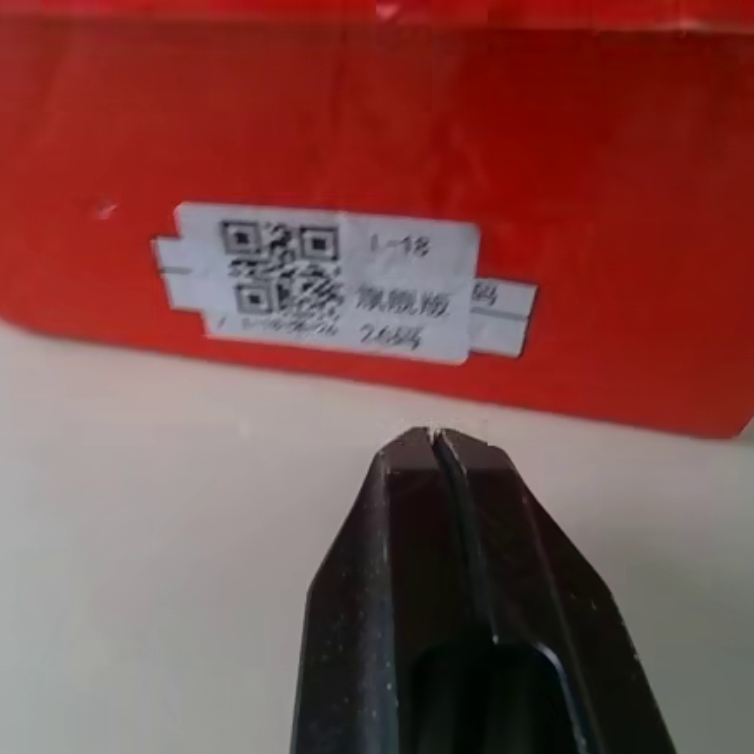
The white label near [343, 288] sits 4.9 inches from the camera.
